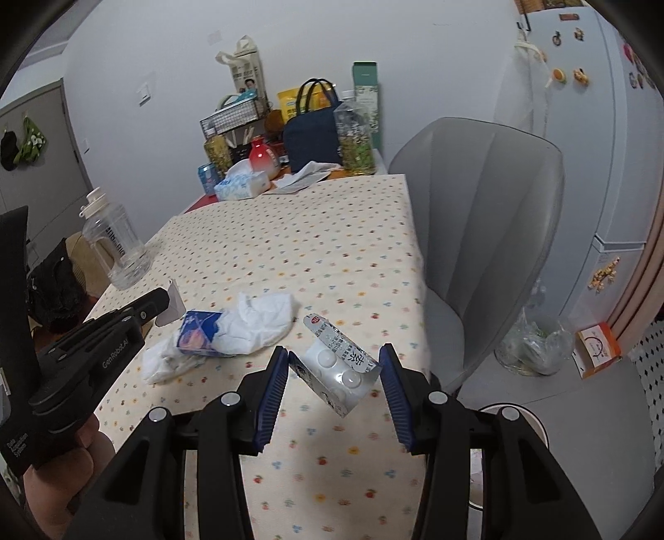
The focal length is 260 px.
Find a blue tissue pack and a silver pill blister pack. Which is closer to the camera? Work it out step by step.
Blue tissue pack: at (199, 338), depth: about 25.1 cm
Silver pill blister pack: at (340, 369), depth: about 13.3 cm
Compare the depths: 13.3 < 25.1
Answer: silver pill blister pack
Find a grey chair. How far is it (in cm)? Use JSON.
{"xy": [477, 232], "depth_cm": 48.4}
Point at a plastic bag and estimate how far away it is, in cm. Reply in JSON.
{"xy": [527, 344], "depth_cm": 73.3}
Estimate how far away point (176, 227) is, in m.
0.620
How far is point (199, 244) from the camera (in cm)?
48.6
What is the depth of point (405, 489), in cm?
13.6
